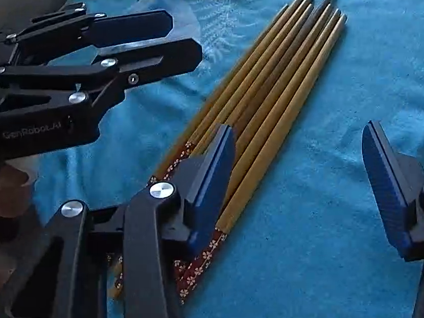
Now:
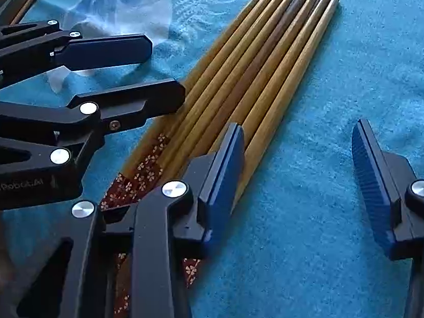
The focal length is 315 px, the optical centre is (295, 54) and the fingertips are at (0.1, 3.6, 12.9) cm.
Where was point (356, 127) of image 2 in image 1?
[368, 129]
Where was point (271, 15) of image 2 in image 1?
[285, 36]
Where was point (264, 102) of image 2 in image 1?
[276, 113]
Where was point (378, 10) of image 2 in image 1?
[381, 28]
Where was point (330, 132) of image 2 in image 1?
[331, 139]
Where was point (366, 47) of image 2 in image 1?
[368, 63]
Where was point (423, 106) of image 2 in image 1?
[416, 115]
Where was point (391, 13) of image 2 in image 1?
[392, 30]
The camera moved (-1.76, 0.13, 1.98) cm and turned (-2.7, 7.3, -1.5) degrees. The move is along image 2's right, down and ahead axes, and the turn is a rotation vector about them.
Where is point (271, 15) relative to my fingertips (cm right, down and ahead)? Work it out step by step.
Match in image 1: (285, 36)
Lens distortion: small
Without the rotation = (285, 36) rotated by (2.7, -7.3, 1.5) degrees = (245, 20)
Disparity in x = 245 - 271 = -26 px
Pixels from centre = 245 - 295 = -50 px
Depth = (focal length * move right - pixels from centre * move ahead) / disparity = (315 * (-1.76) - (-50) * 1.98) / (-26) = (-554.4 - (-99)) / (-26) = -455.4 / (-26) = 17.5 cm
Right of the camera = (x - centre x) * depth / focal length = (271 - 295) * 17.5 / 315 = -1.3 cm
Down from the camera = (y - centre y) * depth / focal length = (15 - 54) * 17.5 / 315 = -2.2 cm
Offset = (right, down, depth) - fingertips = (-1.3, -2.2, 17.5) - (0.1, 3.6, 12.9) = (-1.4, -5.8, 4.6) cm
Would the fingertips close on that exact spot? no
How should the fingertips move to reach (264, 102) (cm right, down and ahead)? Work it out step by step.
Match in image 1: (276, 113)
Lens distortion: small
Without the rotation = (276, 113) rotated by (2.7, -7.3, 1.5) degrees = (234, 98)
Disparity in x = 234 - 264 = -30 px
Pixels from centre = 234 - 295 = -61 px
Depth = (focal length * move right - pixels from centre * move ahead) / disparity = (315 * (-1.76) - (-61) * 1.98) / (-30) = (-554.4 - (-120.78)) / (-30) = -433.62 / (-30) = 14.5 cm
Right of the camera = (x - centre x) * depth / focal length = (264 - 295) * 14.5 / 315 = -1.4 cm
Down from the camera = (y - centre y) * depth / focal length = (102 - 54) * 14.5 / 315 = 2.2 cm
Offset = (right, down, depth) - fingertips = (-1.4, 2.2, 14.5) - (0.1, 3.6, 12.9) = (-1.5, -1.4, 1.6) cm
Would the fingertips close on that exact spot? no
